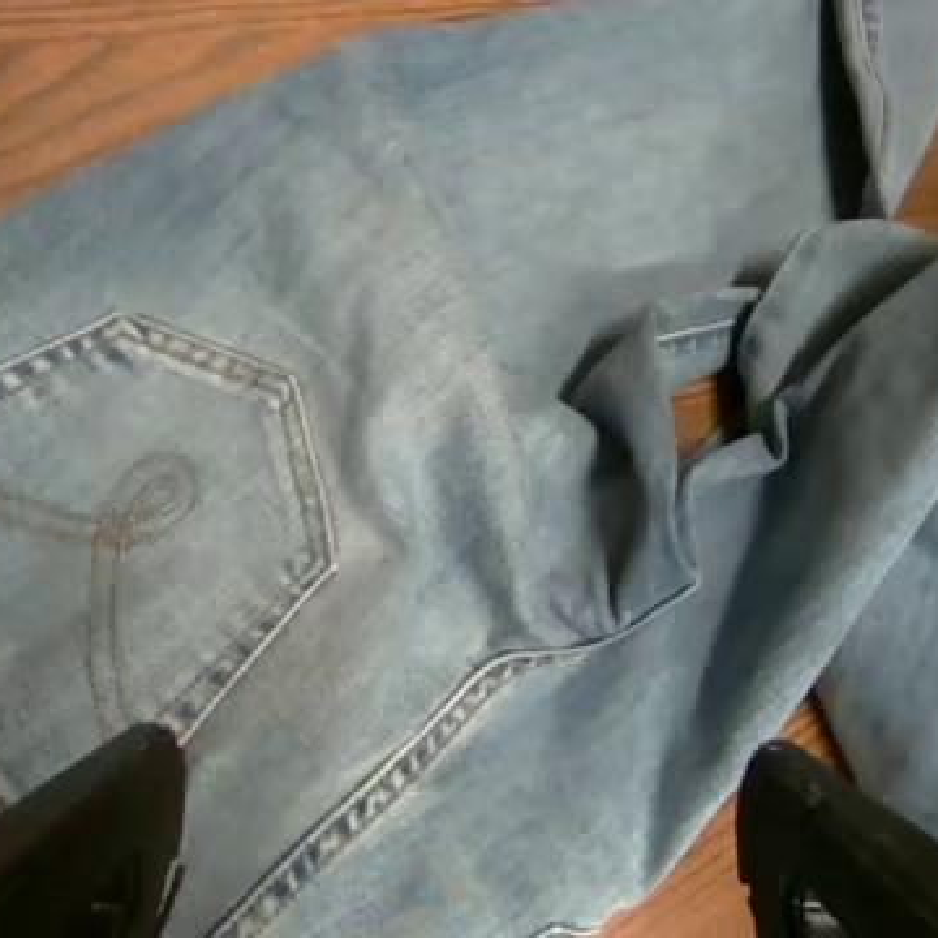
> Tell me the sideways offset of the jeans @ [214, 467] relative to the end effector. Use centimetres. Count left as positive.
8.8
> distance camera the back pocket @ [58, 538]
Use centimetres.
26.9
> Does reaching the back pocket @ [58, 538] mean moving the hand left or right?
left
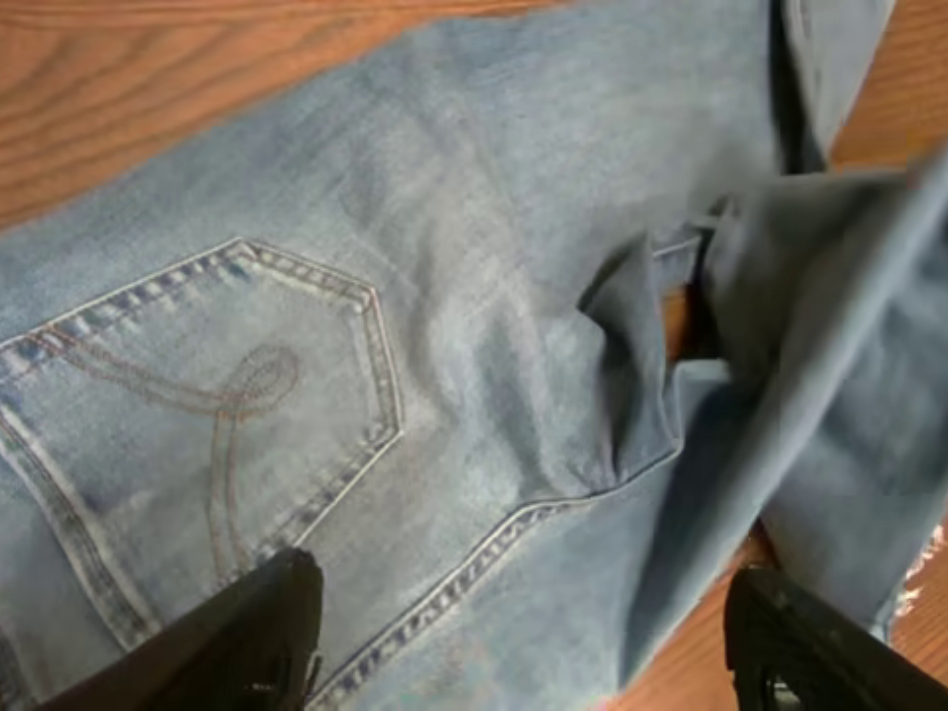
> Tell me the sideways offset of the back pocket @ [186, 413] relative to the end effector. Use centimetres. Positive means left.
14.3
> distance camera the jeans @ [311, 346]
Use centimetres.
28.5
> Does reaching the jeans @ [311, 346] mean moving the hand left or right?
left
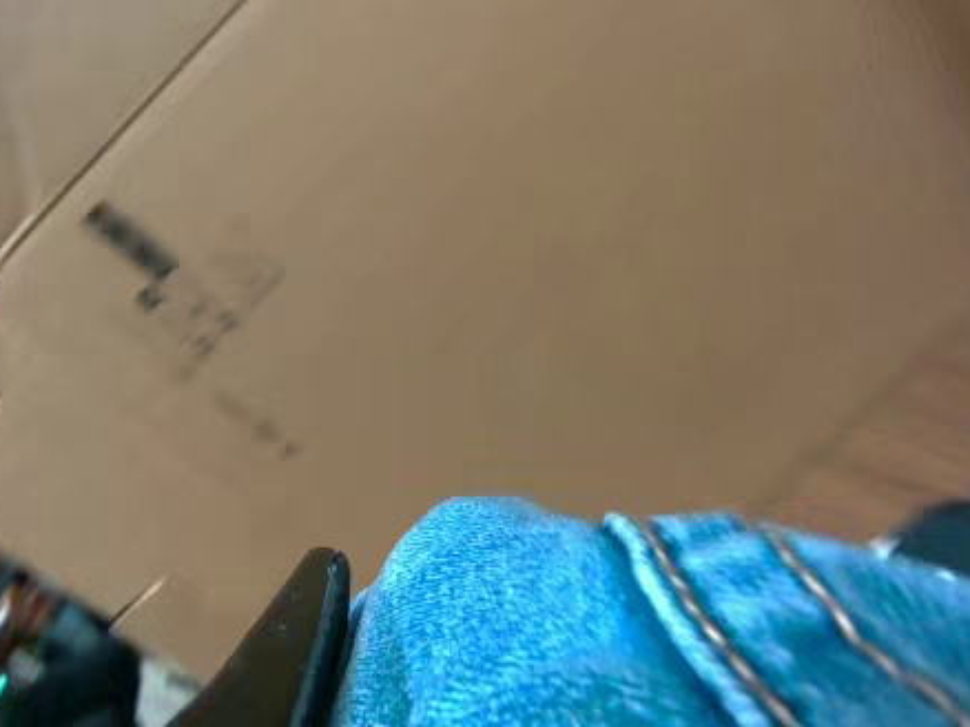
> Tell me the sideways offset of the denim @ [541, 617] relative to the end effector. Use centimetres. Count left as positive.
-1.5
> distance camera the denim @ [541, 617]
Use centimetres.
7.3
